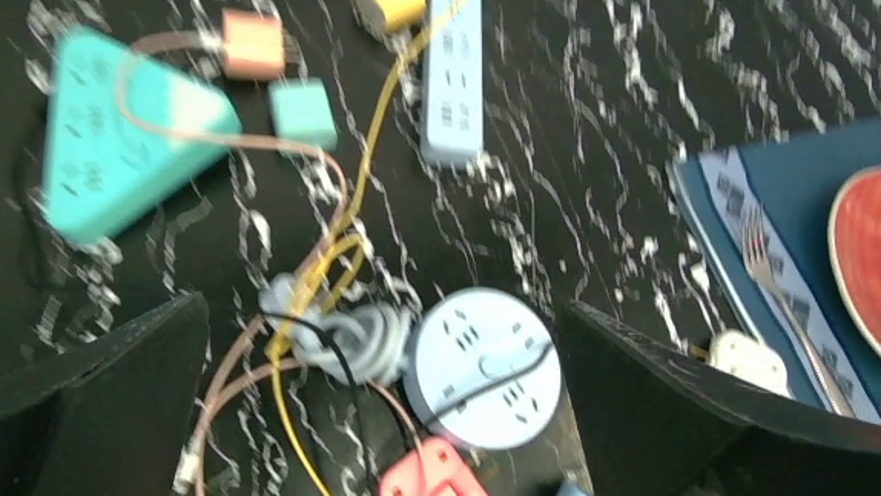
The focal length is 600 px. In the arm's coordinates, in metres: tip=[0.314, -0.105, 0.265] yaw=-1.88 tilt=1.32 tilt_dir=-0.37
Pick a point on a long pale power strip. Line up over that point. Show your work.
Long pale power strip: at (453, 57)
Going straight down, the gripper lands at: (304, 435)
Offset right in the image ≈ 0.097 m
Offset up in the image ≈ 0.289 m
Image right, in the arm's axes = (cos(yaw), sin(yaw)) = (cos(-1.88), sin(-1.88)) = (-0.304, -0.953)
Image up, in the arm's axes = (-sin(yaw), cos(yaw)) = (0.953, -0.304)
Move = offset right × image right + offset up × image up = 0.097 × (-0.304, -0.953) + 0.289 × (0.953, -0.304) = (0.246, -0.180) m
Goal = tip + move = (0.314, -0.105) + (0.246, -0.180) = (0.560, -0.285) m
Length of the move = √(0.246² + (-0.180)²) = 0.305 m
Already lined up (within 0.02 m)? 0.305 ≥ 0.02, so no
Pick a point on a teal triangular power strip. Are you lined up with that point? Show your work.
Teal triangular power strip: at (108, 172)
Going straight down, the gripper lands at: (304, 435)
Offset right in the image ≈ -0.136 m
Offset up in the image ≈ 0.147 m
Image right, in the arm's axes = (cos(yaw), sin(yaw)) = (cos(-1.88), sin(-1.88)) = (-0.304, -0.953)
Image up, in the arm's axes = (-sin(yaw), cos(yaw)) = (0.953, -0.304)
Move = offset right × image right + offset up × image up = -0.136 × (-0.304, -0.953) + 0.147 × (0.953, -0.304) = (0.181, 0.085) m
Goal = tip + move = (0.314, -0.105) + (0.181, 0.085) = (0.495, -0.020) m
Length of the move = √(0.181² + 0.085²) = 0.200 m
Lined up (within 0.02 m)? 0.200 ≥ 0.02, so no
